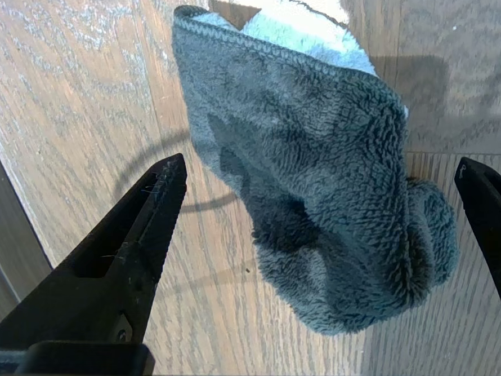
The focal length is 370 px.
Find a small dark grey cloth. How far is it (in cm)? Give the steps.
Location: (297, 119)
Opposite edges: (250, 37), (398, 313)
Size in the image = √((398 − 250)² + (313 − 37)²) = 313 px
Real size ≈ 11.1 cm
Distance from the camera = focal length × real size / size in the image = 370 × 11.1 / 313 = 13.1 cm
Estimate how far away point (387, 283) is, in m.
0.12
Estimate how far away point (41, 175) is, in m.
0.23
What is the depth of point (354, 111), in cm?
11.4
